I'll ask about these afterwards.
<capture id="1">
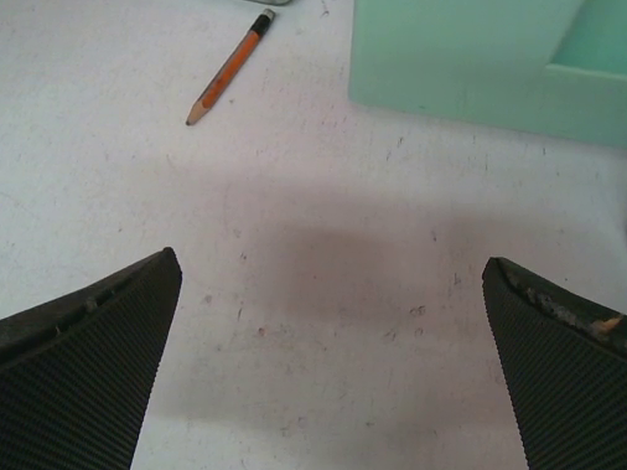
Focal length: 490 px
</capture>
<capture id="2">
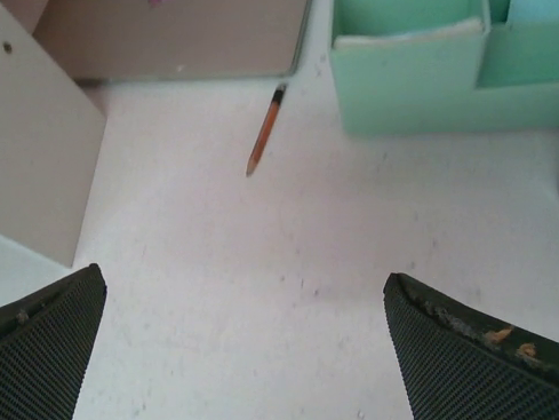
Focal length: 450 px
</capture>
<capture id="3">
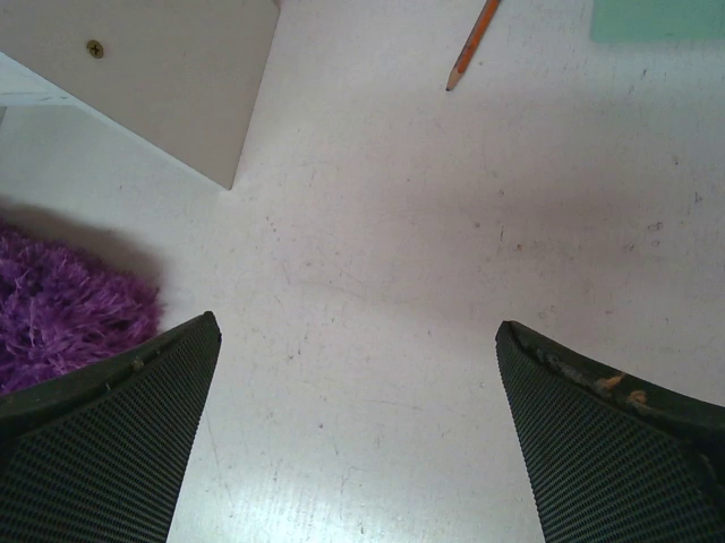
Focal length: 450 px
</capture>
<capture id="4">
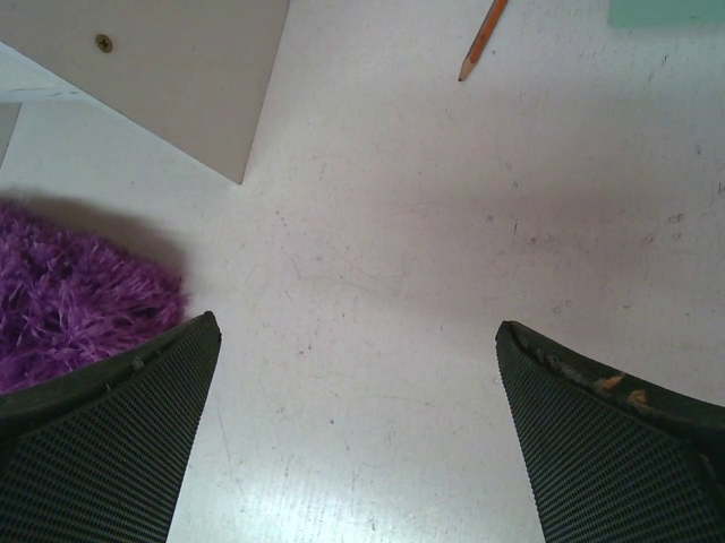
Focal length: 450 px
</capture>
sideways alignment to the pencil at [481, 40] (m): right: 0.070
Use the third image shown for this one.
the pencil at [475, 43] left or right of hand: right
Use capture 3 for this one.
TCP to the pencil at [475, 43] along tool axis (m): 0.197
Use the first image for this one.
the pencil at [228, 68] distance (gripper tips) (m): 0.142
